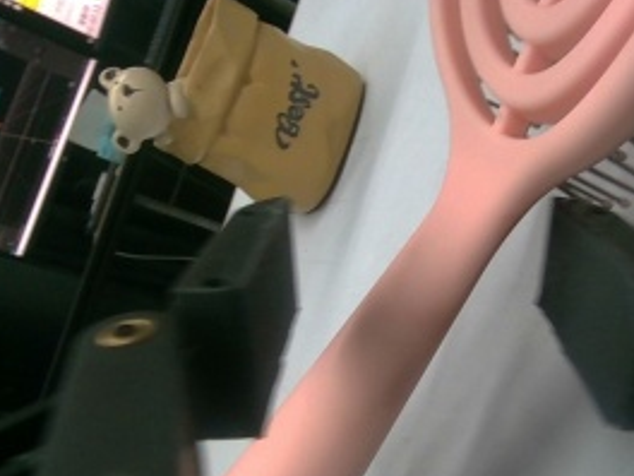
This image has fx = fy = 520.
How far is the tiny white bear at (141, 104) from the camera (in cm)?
20.1
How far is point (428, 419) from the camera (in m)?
0.147
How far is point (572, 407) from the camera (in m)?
0.111
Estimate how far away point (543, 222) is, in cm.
13.5
